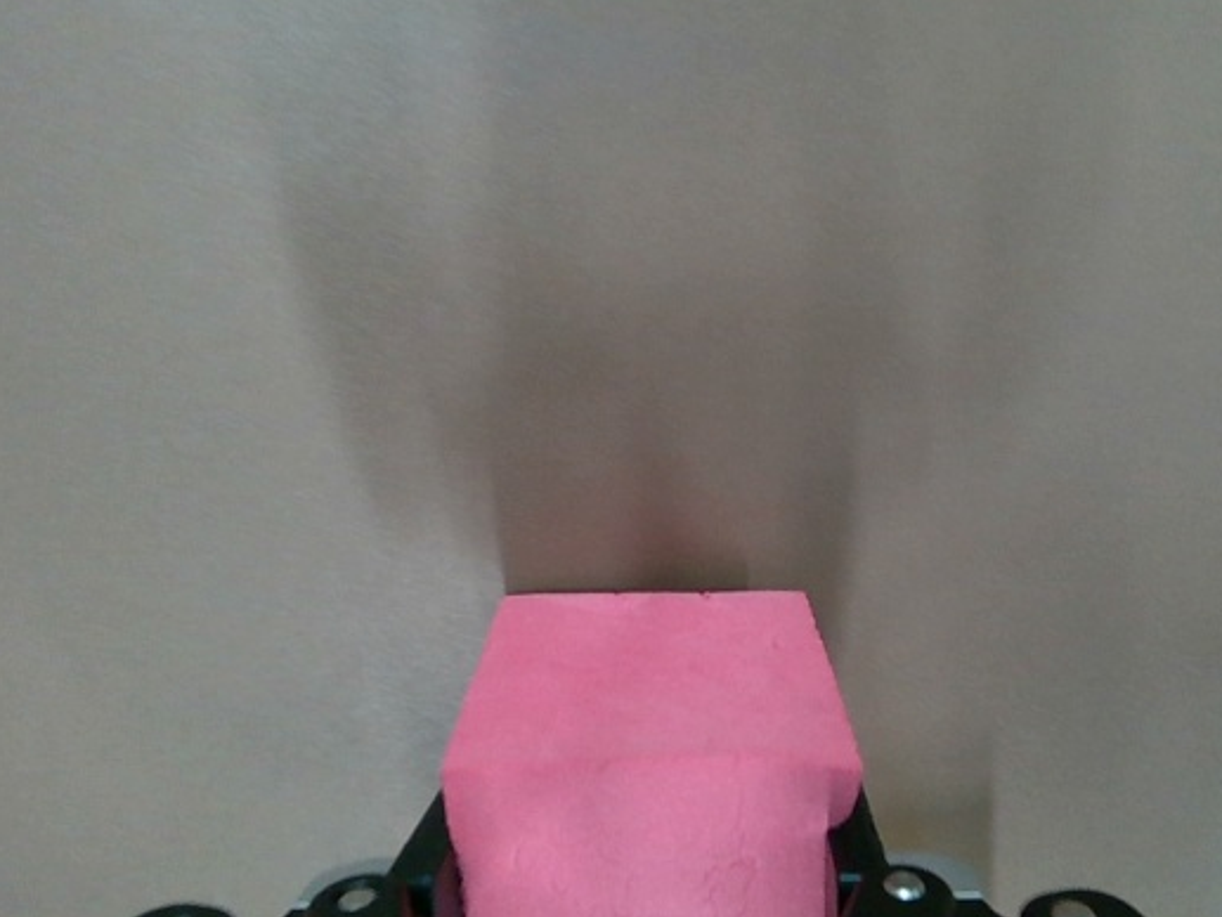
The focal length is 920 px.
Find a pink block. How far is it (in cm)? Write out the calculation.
Position in the image: (653, 766)
Edge pixels: (447, 813), (849, 813)
Size in pixels = 849 - 447 = 402 px
True size ≈ 5.7 cm
Distance = focal length × true size / size in pixels = 920 × 5.7 / 402 = 13.0 cm
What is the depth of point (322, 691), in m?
0.180
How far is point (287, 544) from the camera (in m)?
0.170
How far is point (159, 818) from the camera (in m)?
0.185
